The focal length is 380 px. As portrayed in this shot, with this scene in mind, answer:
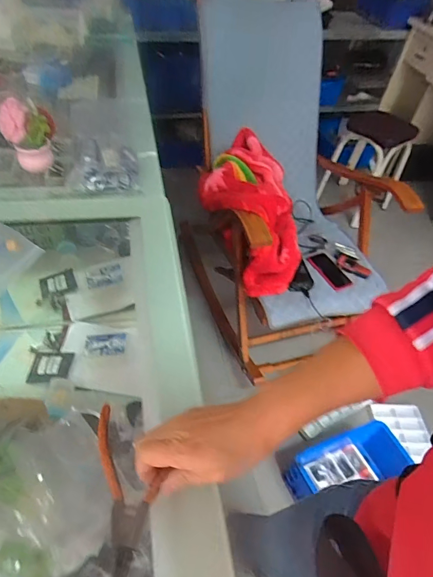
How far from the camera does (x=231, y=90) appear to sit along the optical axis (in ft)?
5.164

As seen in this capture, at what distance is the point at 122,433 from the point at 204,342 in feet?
2.390

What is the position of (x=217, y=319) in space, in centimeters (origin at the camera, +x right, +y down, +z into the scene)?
(0.2, 12.1, 144.9)

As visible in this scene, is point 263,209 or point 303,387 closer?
point 303,387

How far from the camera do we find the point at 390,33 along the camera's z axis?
1.990 m

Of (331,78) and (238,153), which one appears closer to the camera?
(238,153)

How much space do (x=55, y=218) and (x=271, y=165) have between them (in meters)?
0.940

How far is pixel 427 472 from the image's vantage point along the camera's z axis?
274 mm

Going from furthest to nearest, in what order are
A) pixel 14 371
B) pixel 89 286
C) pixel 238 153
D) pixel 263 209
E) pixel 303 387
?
1. pixel 238 153
2. pixel 263 209
3. pixel 89 286
4. pixel 14 371
5. pixel 303 387

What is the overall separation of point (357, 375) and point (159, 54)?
168.3 cm

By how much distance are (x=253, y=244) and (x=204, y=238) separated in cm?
50.4

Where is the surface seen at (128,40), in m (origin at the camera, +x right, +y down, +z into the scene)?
(-0.238, -0.660, 1.047)

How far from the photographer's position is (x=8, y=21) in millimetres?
937

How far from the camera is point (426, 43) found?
69.29 inches

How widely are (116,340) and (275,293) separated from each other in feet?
2.003

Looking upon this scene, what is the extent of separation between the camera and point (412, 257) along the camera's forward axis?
2187 mm

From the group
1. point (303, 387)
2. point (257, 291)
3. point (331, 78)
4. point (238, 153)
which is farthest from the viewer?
point (331, 78)

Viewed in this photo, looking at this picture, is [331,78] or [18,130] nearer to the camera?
[18,130]

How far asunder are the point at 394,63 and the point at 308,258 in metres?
1.587

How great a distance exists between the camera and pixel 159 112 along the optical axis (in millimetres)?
1879

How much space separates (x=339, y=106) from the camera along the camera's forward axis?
2.184m

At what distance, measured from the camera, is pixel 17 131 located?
577 millimetres

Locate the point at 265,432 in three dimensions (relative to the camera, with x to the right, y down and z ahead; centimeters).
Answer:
(4.0, 11.9, 31.4)
